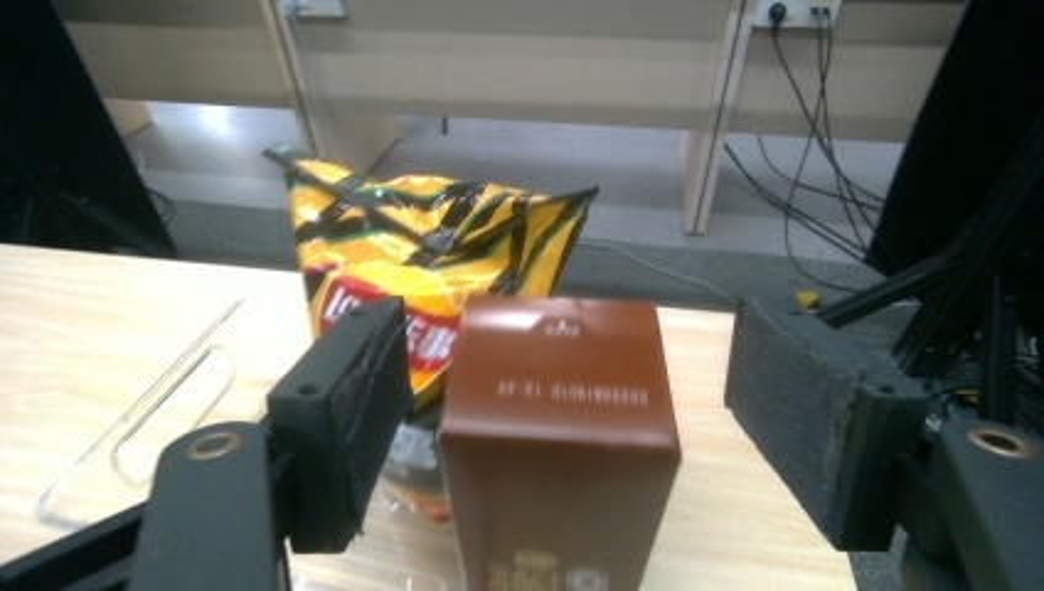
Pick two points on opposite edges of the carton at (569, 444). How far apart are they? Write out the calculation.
True span ≈ 5.1 cm
Endpoints: (441, 444), (678, 444)
Apparent span = 678 − 441 = 237 px
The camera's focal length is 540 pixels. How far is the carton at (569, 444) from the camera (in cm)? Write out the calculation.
Distance = focal length × true span / apparent span = 540 × 5.1 / 237 = 11.6 cm
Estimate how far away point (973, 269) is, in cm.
95.2
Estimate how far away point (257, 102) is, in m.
1.550
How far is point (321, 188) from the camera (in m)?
0.226
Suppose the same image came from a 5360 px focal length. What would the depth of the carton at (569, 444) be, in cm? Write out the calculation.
Distance = focal length × true span / apparent span = 5360 × 5.1 / 237 = 115.3 cm
